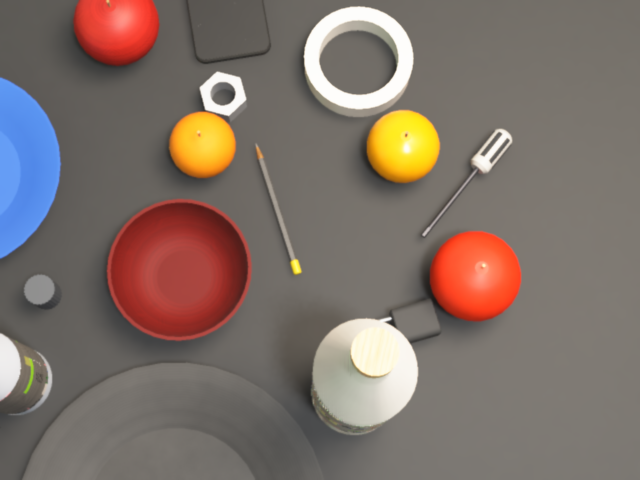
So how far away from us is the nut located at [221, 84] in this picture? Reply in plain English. The nut located at [221, 84] has a depth from the camera of 100.3 cm.
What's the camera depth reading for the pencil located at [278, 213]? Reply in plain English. The distance between the camera and the pencil located at [278, 213] comes out to 98.2 cm.
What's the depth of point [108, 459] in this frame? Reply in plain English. Point [108, 459] sits 93.4 cm from the camera.
